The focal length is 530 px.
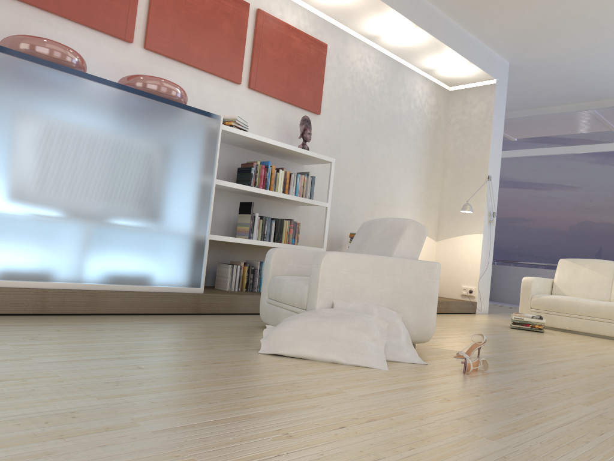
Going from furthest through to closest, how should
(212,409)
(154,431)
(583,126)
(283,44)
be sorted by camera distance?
(583,126)
(283,44)
(212,409)
(154,431)

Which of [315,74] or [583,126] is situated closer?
[315,74]

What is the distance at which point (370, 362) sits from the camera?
271cm

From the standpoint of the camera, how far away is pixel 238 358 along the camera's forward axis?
8.48 ft

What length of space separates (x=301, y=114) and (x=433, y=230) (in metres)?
2.97

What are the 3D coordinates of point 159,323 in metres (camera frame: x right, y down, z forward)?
(-0.95, 0.60, 3.43)

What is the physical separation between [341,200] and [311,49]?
5.61 feet

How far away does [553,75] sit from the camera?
7.89 meters

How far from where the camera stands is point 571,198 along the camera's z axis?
43.7 ft

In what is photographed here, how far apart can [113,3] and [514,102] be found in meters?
7.27

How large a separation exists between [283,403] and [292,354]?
85cm

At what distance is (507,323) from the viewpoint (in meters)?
6.16

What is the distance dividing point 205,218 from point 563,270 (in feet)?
15.2

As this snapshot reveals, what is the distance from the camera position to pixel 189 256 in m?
4.02

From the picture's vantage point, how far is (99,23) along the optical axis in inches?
162

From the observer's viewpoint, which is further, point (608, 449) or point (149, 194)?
point (149, 194)

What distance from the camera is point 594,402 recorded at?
7.96 feet

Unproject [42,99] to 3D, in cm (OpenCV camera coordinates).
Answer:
(-162, -80, 325)

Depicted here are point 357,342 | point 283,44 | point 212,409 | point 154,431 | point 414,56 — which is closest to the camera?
point 154,431

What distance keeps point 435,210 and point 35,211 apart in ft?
18.6

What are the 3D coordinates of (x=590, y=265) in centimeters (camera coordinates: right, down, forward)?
(337, 42, 632)

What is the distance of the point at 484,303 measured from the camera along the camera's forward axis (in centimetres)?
734

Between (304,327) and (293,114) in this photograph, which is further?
(293,114)
